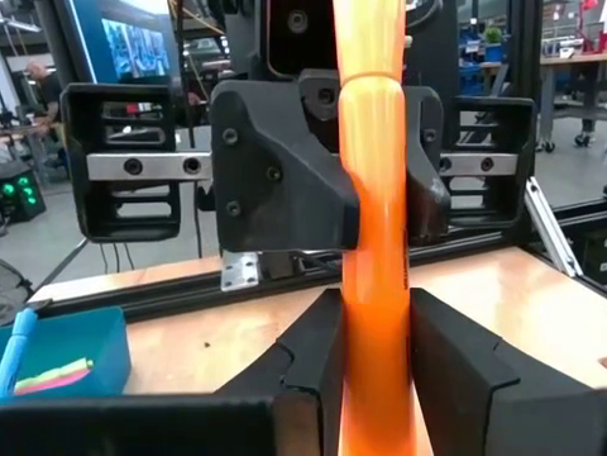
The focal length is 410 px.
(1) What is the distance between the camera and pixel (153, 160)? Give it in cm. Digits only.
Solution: 15.5
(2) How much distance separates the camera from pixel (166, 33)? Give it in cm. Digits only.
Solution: 123.6
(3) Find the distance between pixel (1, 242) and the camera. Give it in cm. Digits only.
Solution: 350.7
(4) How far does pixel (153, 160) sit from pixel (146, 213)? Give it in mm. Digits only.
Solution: 26
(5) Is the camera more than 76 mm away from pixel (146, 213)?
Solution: yes
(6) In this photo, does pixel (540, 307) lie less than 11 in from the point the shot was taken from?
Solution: no
